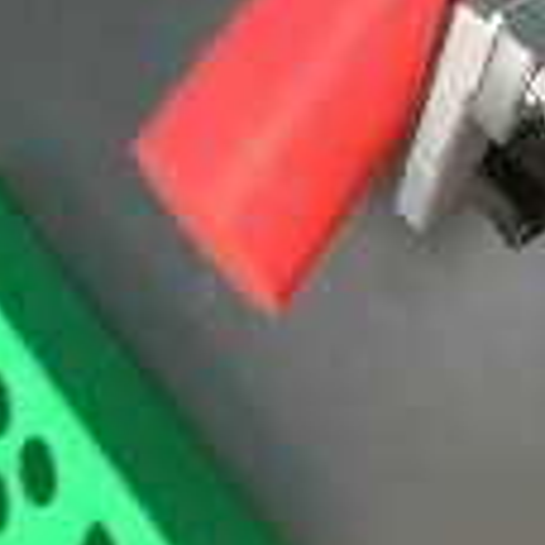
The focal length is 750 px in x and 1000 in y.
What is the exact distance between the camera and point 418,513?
0.289 m

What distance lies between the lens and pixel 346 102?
0.184m

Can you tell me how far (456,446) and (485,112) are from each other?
0.176 meters

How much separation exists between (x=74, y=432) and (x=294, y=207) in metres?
0.158

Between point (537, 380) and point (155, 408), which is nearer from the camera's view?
point (537, 380)

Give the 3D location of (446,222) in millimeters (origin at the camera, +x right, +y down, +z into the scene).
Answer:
(62, -14, 274)

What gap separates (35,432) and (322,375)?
0.119 m

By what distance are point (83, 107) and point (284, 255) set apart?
0.658 ft

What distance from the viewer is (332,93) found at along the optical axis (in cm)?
18.3

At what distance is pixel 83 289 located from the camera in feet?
1.177

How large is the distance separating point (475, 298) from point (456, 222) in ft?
0.069

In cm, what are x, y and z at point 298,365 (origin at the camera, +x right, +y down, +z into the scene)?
(1.0, 2.7, 30.7)

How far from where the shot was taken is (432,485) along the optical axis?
0.286 meters

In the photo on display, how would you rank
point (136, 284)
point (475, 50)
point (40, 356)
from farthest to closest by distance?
point (136, 284) → point (40, 356) → point (475, 50)

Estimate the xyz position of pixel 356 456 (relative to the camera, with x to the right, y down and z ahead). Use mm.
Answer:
(31, 52, 299)

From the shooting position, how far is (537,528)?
27.0 centimetres

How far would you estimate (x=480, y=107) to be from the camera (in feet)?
0.391

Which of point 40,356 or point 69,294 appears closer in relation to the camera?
point 40,356

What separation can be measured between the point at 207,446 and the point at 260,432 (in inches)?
1.06

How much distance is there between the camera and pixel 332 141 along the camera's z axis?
183 millimetres

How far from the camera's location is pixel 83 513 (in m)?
0.301

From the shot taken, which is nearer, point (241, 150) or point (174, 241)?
point (241, 150)

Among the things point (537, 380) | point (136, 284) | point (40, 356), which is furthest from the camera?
point (136, 284)
